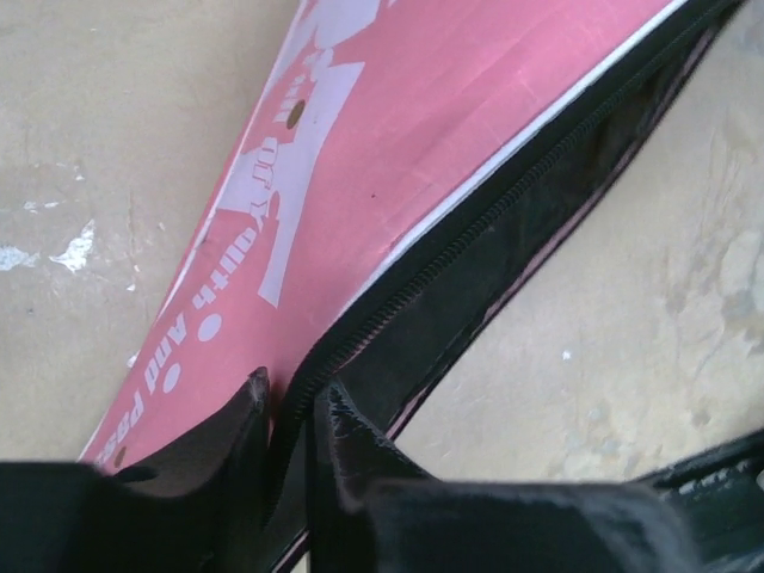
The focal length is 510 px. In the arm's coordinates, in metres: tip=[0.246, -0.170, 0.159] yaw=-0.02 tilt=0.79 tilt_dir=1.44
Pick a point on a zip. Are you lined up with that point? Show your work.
Zip: at (309, 381)
Where the gripper would land if it went straight down: (299, 378)
Offset right in the image ≈ 0.001 m
Offset up in the image ≈ 0.004 m
Image right, in the arm's axes = (cos(yaw), sin(yaw)) = (cos(-0.02), sin(-0.02)) = (1.000, -0.020)
Image up, in the arm's axes = (-sin(yaw), cos(yaw)) = (0.020, 1.000)
Move = offset right × image right + offset up × image up = 0.001 × (1.000, -0.020) + 0.004 × (0.020, 1.000) = (0.001, 0.004) m
New position = tip + move = (0.246, -0.170) + (0.001, 0.004) = (0.247, -0.166) m
Distance to move = √(0.001² + 0.004²) = 0.004 m
Lined up (within 0.02 m)? 0.004 < 0.02, so yes
